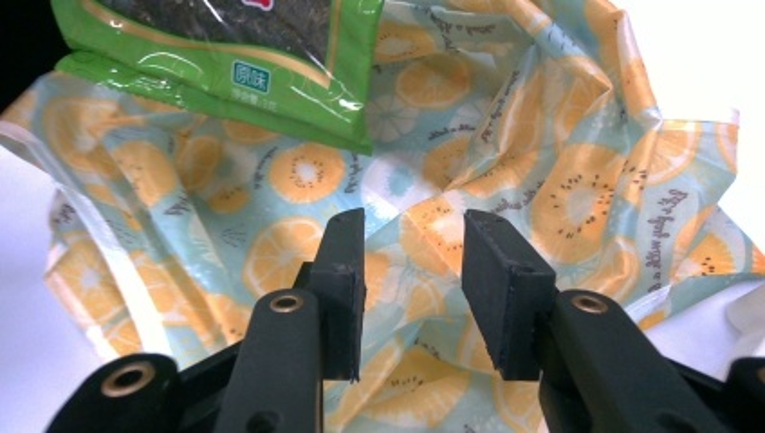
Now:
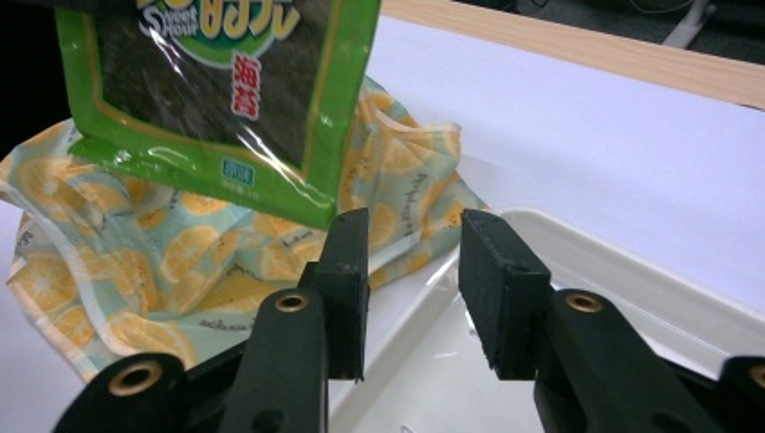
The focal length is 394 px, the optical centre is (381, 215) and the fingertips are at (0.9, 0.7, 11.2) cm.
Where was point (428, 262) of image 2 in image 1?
[661, 320]
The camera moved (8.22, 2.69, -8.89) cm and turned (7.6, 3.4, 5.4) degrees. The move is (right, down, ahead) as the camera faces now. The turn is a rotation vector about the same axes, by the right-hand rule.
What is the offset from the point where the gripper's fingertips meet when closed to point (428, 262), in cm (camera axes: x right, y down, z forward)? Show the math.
Match in image 1: (661, 320)
Lens distortion: small
With the camera's turn undone = (661, 320) rotated by (-7.6, -3.4, -5.4) degrees = (648, 346)
Disparity in x = 648 - 428 = 220 px
Pixels from centre = 648 - 381 = 267 px
Depth = (focal length * move right - pixels from centre * move ahead) / disparity = (394 * 8.22 - 267 * (-8.89)) / 220 = (3238.68 - (-2373.63)) / 220 = 5612.31 / 220 = 25.5 cm
Right of the camera = (x - centre x) * depth / focal length = (428 - 381) * 25.5 / 394 = 3.0 cm
Down from the camera = (y - centre y) * depth / focal length = (262 - 215) * 25.5 / 394 = 3.0 cm
Offset = (right, down, depth) - fingertips = (3.0, 3.0, 25.5) - (0.9, 0.7, 11.2) = (2.1, 2.3, 14.3) cm
Between the fingers? no
